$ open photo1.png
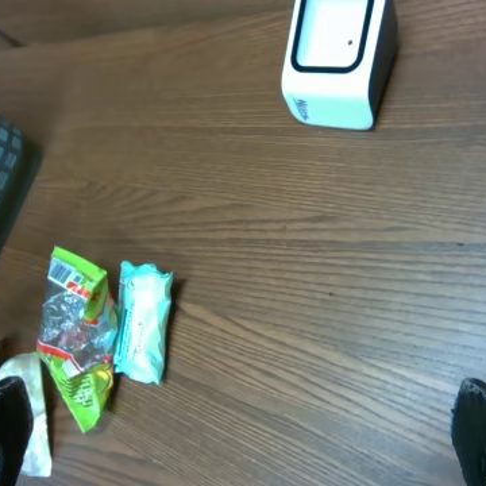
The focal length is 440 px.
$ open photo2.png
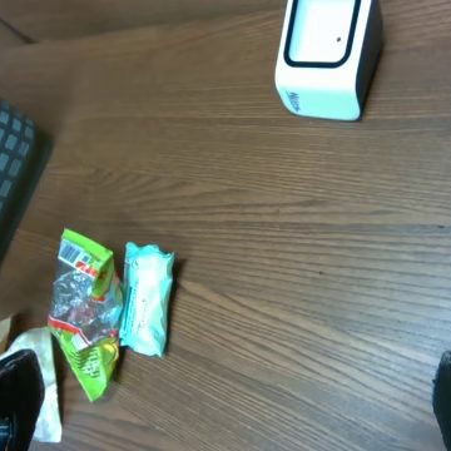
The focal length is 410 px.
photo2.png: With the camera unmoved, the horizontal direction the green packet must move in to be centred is right.
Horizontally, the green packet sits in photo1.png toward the left.
